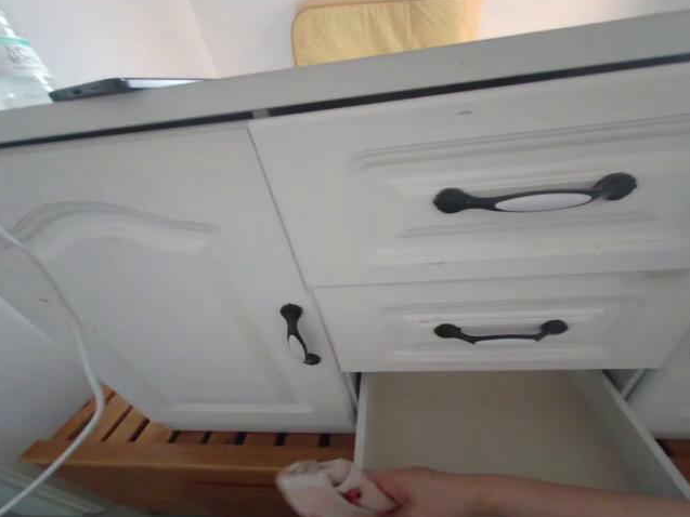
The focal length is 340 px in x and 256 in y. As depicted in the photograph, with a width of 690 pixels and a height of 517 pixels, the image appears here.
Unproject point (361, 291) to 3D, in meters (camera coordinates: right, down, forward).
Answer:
(0.019, 0.047, 0.352)

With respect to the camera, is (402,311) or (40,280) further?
(40,280)

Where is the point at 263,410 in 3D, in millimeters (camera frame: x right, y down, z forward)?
(-140, 358, 570)

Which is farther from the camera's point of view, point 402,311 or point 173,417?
point 173,417

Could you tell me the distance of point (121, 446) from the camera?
677 millimetres

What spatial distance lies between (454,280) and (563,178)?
0.141 metres

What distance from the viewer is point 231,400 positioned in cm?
55.9

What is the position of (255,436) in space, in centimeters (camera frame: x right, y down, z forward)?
(-18.0, 48.6, 65.8)

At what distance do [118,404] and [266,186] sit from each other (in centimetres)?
94.2

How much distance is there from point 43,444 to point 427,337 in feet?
3.103

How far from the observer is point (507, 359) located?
419 millimetres

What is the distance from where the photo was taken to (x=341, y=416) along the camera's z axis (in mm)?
566

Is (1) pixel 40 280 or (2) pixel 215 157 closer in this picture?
(2) pixel 215 157

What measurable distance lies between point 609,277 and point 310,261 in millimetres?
283

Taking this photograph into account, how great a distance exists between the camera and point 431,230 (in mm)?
284

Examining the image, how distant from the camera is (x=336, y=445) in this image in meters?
0.621

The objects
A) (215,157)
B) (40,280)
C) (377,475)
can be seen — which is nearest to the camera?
(215,157)

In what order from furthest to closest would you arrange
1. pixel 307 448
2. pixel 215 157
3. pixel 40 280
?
pixel 307 448
pixel 40 280
pixel 215 157

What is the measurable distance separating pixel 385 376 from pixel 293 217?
0.496 m

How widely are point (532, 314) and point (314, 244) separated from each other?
0.247 metres

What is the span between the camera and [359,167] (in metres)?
0.257

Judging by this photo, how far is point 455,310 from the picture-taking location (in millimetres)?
360

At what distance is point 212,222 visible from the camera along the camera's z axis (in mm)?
318
